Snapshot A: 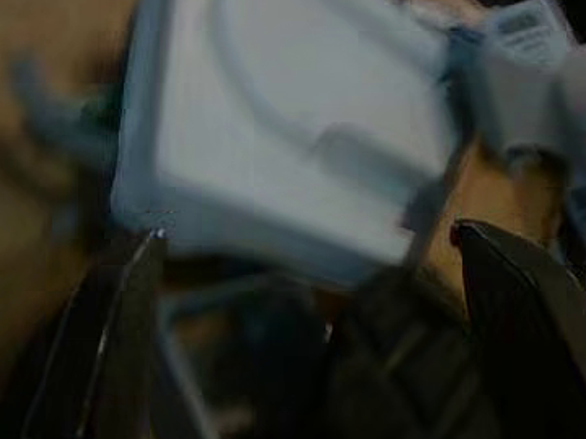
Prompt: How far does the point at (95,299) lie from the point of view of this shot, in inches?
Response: 3.3

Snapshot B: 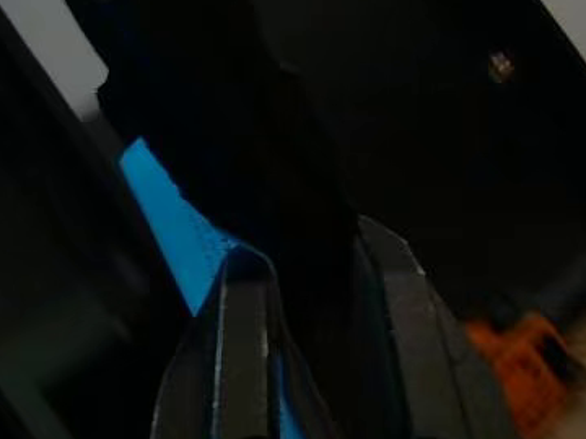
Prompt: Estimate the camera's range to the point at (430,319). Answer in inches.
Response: 3.3

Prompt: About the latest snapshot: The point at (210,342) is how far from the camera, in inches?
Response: 3.2

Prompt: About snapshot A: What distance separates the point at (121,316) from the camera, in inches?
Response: 3.3

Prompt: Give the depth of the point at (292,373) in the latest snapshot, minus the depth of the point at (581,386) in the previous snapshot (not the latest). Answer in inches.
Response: 0.9

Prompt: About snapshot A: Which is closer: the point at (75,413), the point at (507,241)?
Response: point at (75,413)

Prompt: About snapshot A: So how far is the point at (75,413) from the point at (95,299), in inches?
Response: 0.7

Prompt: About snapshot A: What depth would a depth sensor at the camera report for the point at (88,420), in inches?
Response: 2.8

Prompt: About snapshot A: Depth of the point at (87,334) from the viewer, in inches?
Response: 3.1

